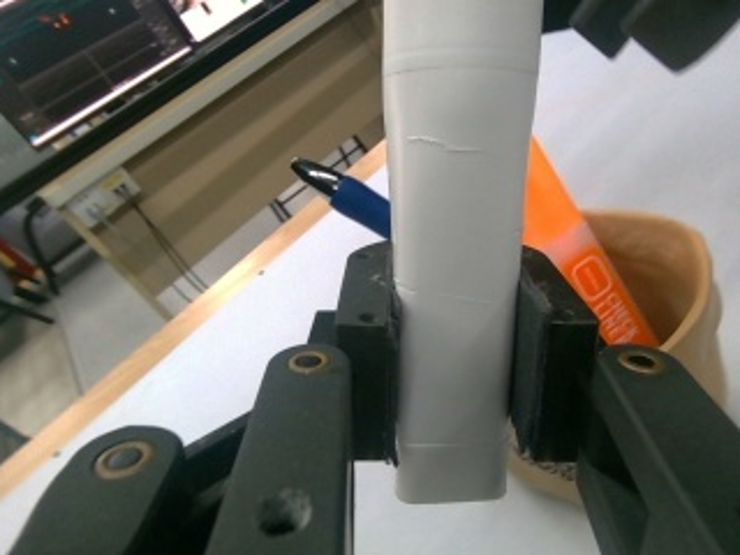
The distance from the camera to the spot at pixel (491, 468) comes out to 0.09 m.
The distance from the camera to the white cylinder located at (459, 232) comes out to 0.08 m.
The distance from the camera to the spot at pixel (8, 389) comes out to 2.60 m.
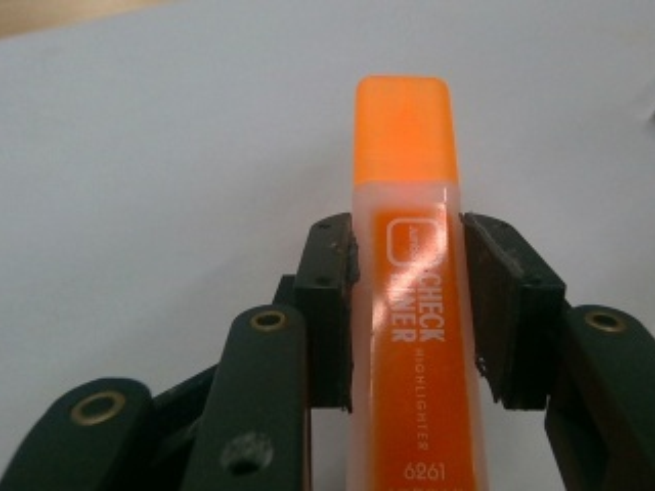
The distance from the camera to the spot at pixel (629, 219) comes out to 0.16 m.
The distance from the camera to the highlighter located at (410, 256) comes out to 0.09 m.
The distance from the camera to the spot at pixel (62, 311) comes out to 0.13 m.
